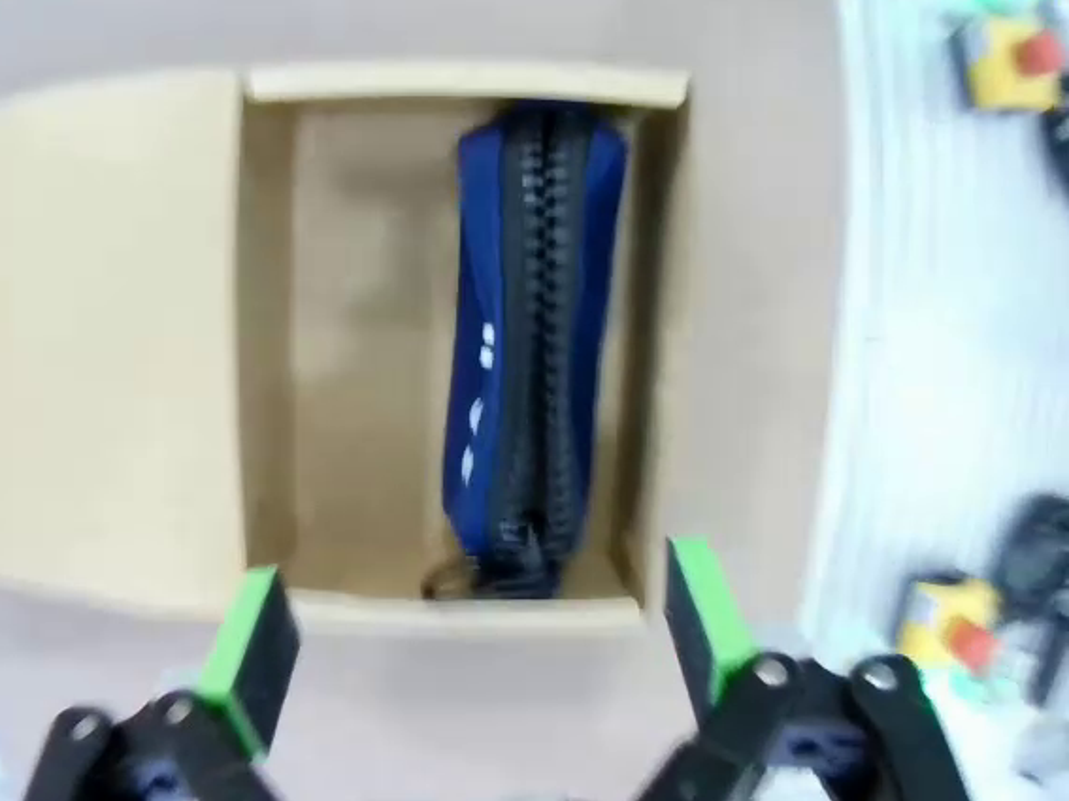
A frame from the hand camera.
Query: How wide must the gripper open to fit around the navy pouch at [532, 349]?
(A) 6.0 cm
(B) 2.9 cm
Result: A
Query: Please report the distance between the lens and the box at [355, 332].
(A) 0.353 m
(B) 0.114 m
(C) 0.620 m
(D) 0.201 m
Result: A
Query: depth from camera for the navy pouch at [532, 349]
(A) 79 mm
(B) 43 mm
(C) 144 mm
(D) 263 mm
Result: D
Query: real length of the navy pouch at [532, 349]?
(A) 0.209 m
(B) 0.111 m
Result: A
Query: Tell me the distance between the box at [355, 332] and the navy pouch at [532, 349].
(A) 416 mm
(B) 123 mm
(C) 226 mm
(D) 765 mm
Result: B
